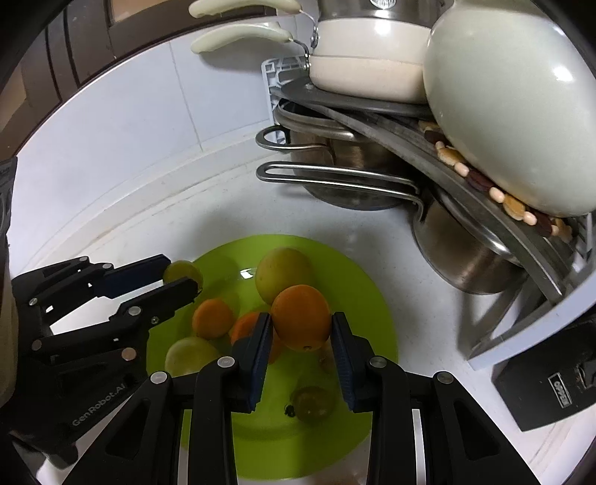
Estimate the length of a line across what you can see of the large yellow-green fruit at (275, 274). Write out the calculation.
Physical size ≈ 4.7 cm
Endpoints: (255, 284), (309, 260)
Size in the image = √((309 - 255)² + (284 - 260)²) = 59 px
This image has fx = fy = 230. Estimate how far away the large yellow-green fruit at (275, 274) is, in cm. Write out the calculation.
Depth = focal length · physical size / size in the image = 230 · 4.7 / 59 = 18.3 cm
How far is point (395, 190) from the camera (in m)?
0.193
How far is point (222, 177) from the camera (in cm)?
34.9
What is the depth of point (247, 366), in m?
0.077
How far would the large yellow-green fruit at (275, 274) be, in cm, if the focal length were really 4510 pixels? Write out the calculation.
Depth = focal length · physical size / size in the image = 4510 · 4.7 / 59 = 359.3 cm
